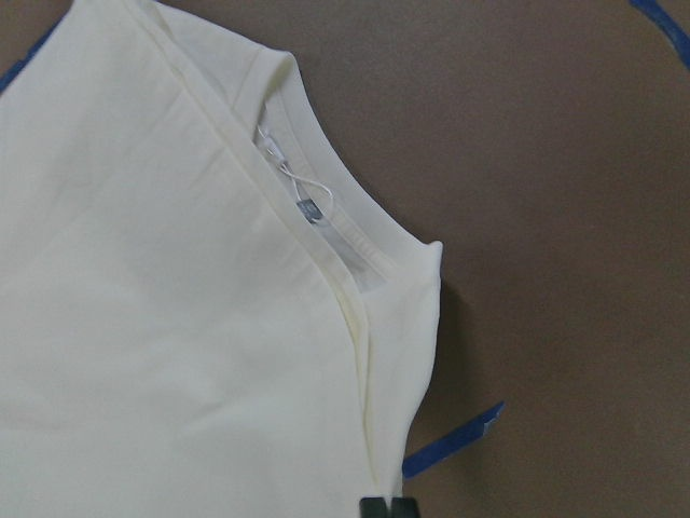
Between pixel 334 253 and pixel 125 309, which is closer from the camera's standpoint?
pixel 334 253

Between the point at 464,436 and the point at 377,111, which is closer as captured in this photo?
the point at 464,436

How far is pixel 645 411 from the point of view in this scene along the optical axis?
25.1 centimetres

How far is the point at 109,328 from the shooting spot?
1.077ft

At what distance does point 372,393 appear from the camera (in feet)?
0.775

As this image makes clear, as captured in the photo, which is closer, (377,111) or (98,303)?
(377,111)

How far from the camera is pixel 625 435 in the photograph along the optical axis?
0.830ft

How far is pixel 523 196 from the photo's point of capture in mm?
275

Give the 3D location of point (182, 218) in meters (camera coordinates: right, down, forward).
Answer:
(-0.104, -0.025, 0.316)

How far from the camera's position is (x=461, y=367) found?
10.93 inches

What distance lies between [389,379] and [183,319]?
0.147 metres

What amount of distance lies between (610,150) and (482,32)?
0.099m

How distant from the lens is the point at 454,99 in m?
0.290

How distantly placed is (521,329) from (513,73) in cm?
14.3

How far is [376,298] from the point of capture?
0.873ft

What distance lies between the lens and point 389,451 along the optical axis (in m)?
0.173

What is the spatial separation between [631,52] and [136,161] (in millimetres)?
301

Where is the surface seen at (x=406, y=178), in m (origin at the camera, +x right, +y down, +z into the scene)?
(0.036, -0.047, 0.294)

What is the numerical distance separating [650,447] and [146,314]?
0.971 feet

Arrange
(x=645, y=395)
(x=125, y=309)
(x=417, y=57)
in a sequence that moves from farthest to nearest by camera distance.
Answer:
(x=125, y=309), (x=417, y=57), (x=645, y=395)

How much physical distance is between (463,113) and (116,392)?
276 millimetres

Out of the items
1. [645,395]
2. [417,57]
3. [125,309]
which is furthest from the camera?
[125,309]

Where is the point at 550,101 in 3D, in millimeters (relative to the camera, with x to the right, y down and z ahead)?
(112, -86, 275)
